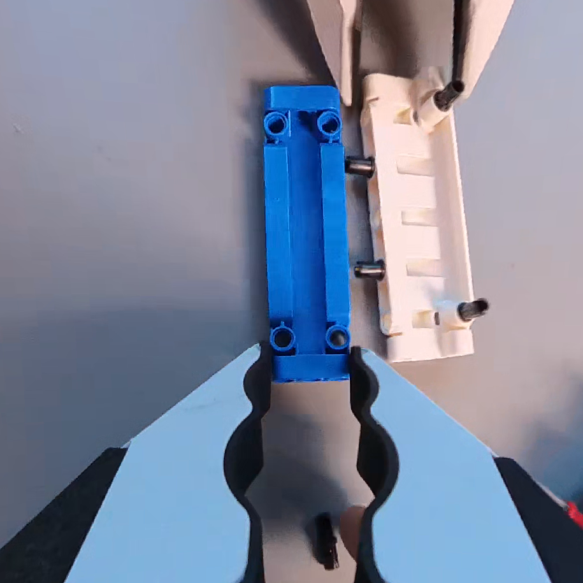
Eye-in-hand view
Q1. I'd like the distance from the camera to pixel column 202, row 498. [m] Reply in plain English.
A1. In camera coordinates, pixel column 202, row 498 has a depth of 0.080 m.

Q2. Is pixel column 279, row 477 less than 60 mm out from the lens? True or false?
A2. False

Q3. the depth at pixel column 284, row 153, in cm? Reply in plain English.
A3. Pixel column 284, row 153 has a depth from the camera of 16.5 cm.

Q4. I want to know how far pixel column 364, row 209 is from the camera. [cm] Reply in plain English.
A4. In camera coordinates, pixel column 364, row 209 has a depth of 17.1 cm.

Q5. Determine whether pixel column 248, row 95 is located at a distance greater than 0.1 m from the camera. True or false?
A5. True

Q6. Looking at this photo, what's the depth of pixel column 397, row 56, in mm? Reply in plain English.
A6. Along the camera's viewing axis, pixel column 397, row 56 is 186 mm out.

